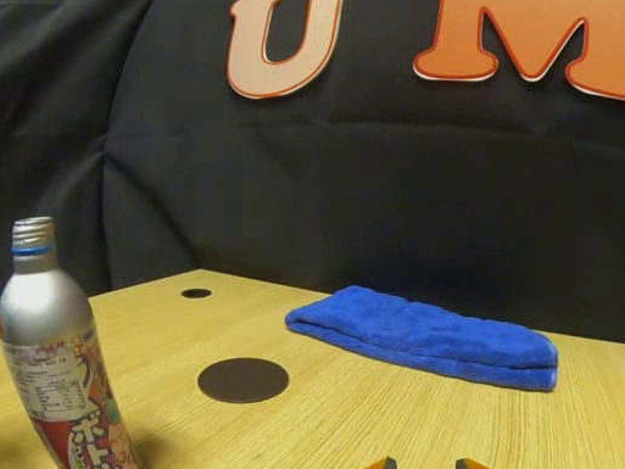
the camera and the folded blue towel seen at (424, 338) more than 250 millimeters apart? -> yes
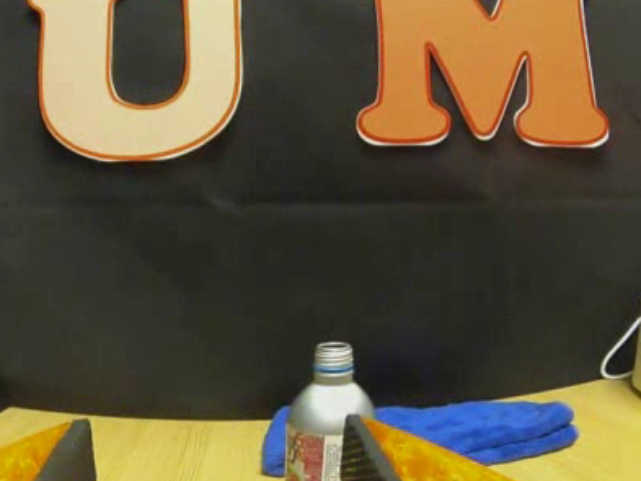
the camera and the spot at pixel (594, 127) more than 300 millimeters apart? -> yes
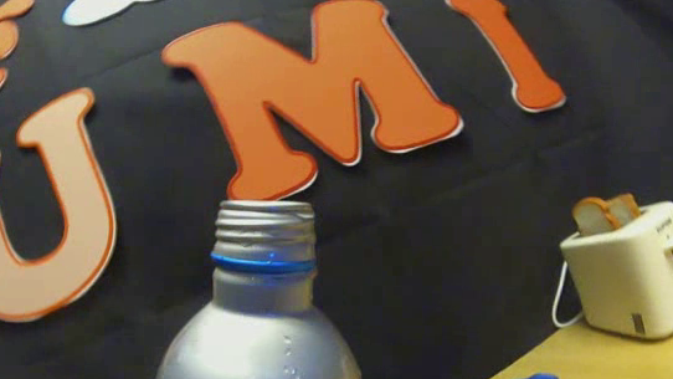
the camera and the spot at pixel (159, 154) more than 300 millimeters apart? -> yes
